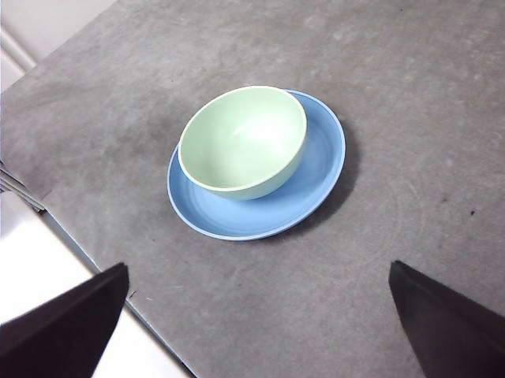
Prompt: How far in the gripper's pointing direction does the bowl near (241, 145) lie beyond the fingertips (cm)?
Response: ~29.6 centimeters

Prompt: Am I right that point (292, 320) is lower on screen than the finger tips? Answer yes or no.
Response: Yes

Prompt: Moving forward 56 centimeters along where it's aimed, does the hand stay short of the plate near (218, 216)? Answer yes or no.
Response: No

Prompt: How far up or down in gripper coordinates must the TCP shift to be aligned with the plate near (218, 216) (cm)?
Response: Down 9.2 centimeters

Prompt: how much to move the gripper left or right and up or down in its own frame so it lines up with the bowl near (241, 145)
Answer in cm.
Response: Left 2.1 centimeters, then down 3.0 centimeters

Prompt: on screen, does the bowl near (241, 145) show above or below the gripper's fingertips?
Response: Above

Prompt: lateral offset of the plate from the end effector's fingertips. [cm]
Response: Left 4.3 centimeters

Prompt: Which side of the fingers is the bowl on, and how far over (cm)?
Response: Left 2.1 centimeters

